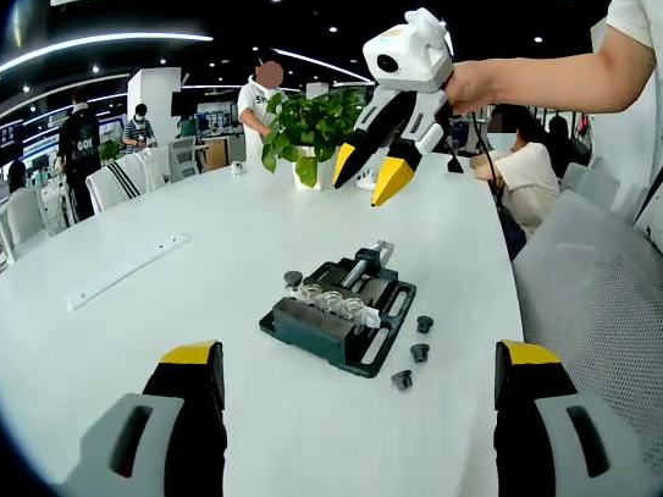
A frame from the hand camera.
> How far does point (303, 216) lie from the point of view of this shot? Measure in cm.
approximately 56.6 cm
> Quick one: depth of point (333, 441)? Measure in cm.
approximately 15.8 cm
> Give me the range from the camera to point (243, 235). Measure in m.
approximately 0.485 m
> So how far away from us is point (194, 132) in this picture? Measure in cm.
approximately 310.1 cm
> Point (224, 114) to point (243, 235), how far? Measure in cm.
approximately 639.4 cm
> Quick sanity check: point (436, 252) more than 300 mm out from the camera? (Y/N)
Y
